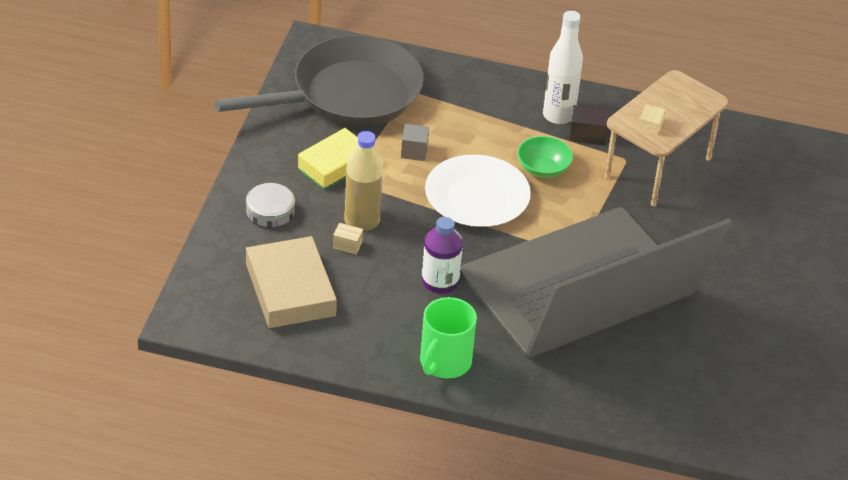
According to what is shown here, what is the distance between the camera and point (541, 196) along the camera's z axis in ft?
12.98

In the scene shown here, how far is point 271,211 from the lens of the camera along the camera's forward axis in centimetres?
383.7

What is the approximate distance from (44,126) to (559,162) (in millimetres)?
1752

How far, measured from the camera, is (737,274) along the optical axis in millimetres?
3841

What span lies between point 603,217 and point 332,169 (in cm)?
48.8

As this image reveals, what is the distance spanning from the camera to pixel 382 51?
13.730 feet

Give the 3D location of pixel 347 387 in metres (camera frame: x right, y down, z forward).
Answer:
(-0.125, 0.241, 3.601)

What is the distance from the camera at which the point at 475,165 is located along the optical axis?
3.99 meters

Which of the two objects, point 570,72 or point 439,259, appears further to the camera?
point 570,72

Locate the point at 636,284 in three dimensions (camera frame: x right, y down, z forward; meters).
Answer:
(0.350, 0.073, 3.636)

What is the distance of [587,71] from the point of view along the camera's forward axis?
558.7 centimetres

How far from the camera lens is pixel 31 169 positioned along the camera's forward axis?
5206 millimetres

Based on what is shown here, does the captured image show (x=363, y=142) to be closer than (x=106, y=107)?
Yes

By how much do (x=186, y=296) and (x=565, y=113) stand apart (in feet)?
2.70

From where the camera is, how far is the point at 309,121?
4.07 metres

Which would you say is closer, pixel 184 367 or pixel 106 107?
pixel 184 367

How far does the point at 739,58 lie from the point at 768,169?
1.66m
